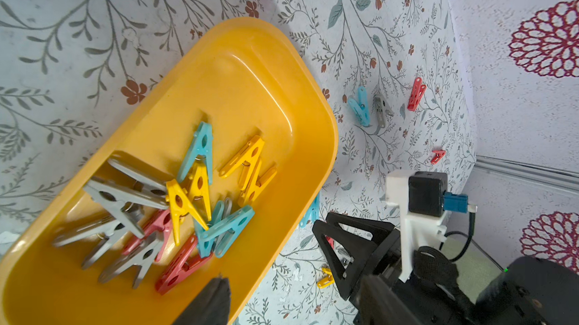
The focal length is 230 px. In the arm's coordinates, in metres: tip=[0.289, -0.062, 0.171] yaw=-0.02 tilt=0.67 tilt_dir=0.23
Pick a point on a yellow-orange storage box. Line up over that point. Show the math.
Yellow-orange storage box: at (237, 80)
Where the gripper would land: (199, 175)
Error right in the image ≈ 0.048 m
Error up in the image ≈ 0.077 m
Image right, in the arm's axes = (cos(yaw), sin(yaw)) = (cos(-0.02), sin(-0.02)) = (1.000, -0.020)
Image up, in the arm's axes = (-sin(yaw), cos(yaw)) = (0.020, 1.000)
Move = error right * image right + error up * image up = 0.048 * (1.000, -0.020) + 0.077 * (0.020, 1.000) = (0.050, 0.076) m
Target = tip + move = (0.289, -0.062) + (0.050, 0.076) = (0.339, 0.014) m
Length of the move = sqrt(0.050^2 + 0.076^2) = 0.091 m
Lined up before the move (within 0.02 m)? 0.091 >= 0.02, so no
